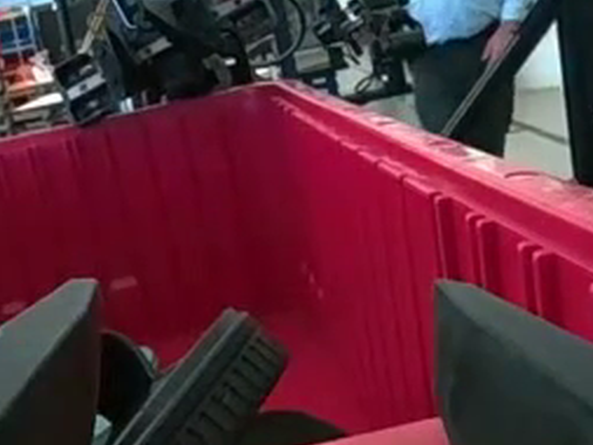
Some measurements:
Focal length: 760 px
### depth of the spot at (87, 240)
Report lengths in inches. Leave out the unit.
23.4

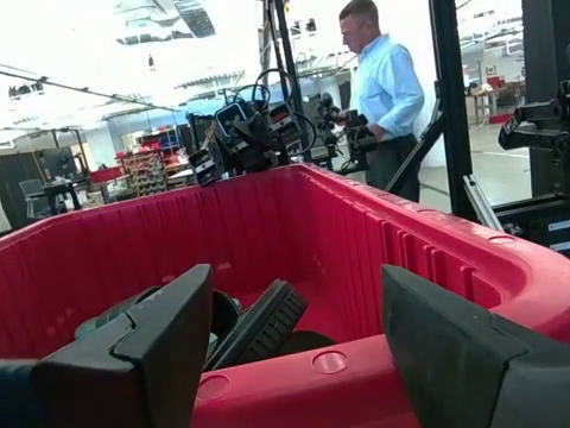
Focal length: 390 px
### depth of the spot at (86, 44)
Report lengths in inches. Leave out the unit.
231.3

